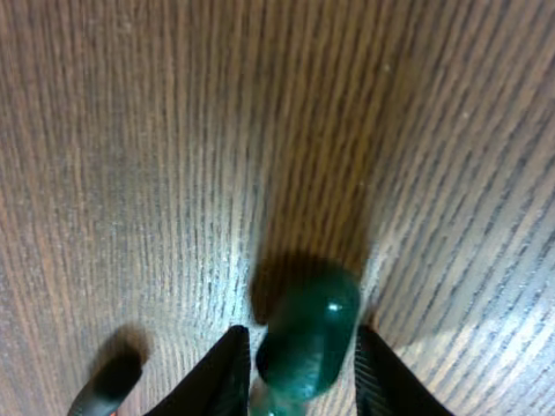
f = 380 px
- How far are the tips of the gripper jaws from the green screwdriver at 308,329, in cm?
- Approx. 1.2 cm
